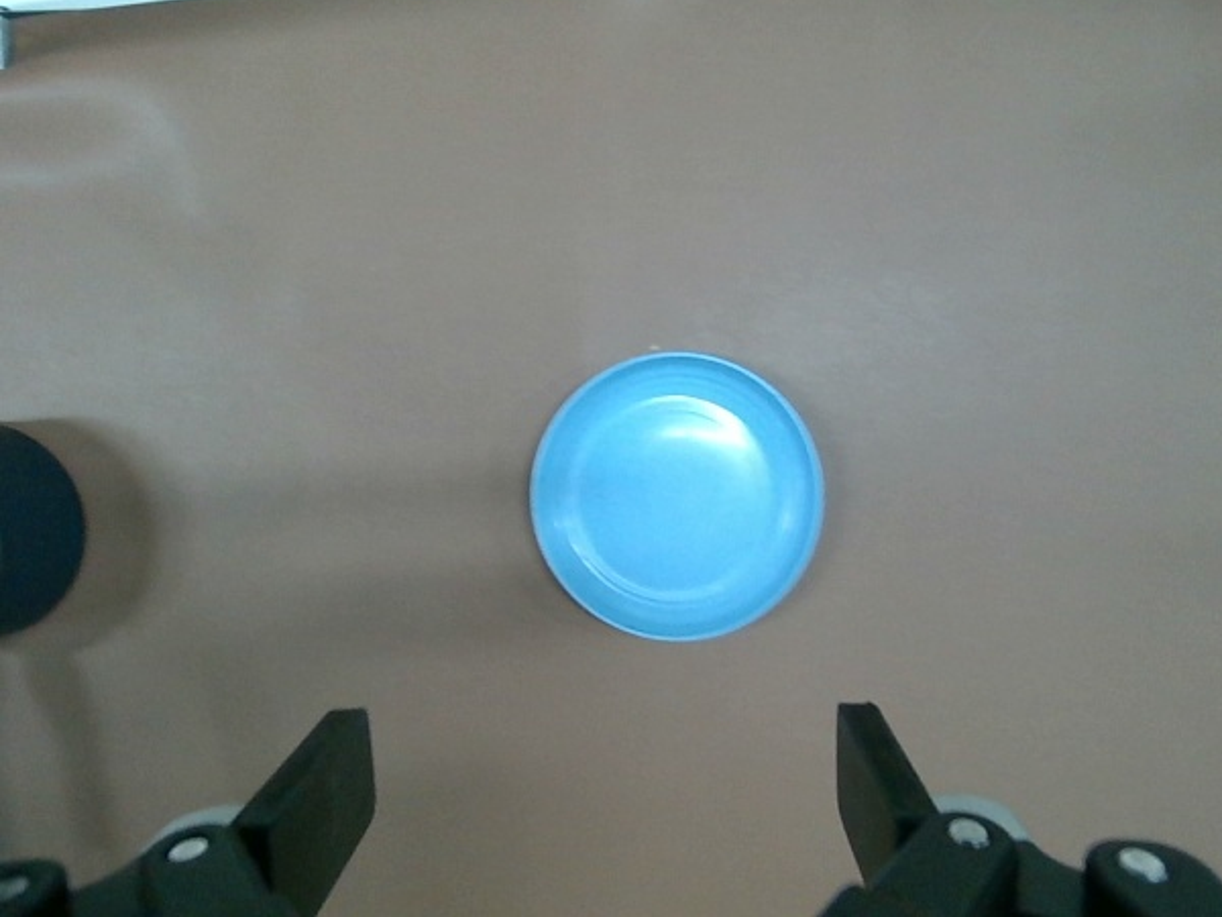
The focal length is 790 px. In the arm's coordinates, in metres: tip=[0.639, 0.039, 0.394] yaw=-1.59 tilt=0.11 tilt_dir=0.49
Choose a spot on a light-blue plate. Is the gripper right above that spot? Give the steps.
Light-blue plate: at (677, 488)
Where the gripper would land: (667, 505)
Gap right in the image ≈ 0.007 m
Gap up in the image ≈ 0.012 m
Image right, in the arm's axes = (cos(yaw), sin(yaw)) = (cos(-1.59), sin(-1.59)) = (-0.019, -1.000)
Image up, in the arm's axes = (-sin(yaw), cos(yaw)) = (1.000, -0.019)
Move = gap right * image right + gap up * image up = 0.007 * (-0.019, -1.000) + 0.012 * (1.000, -0.019) = (0.012, -0.007) m
Goal = tip + move = (0.639, 0.039) + (0.012, -0.007) = (0.651, 0.032) m
Length of the move = sqrt(0.012^2 + (-0.007)^2) = 0.014 m
Lined up (within 0.02 m)? 0.014 < 0.02, so yes
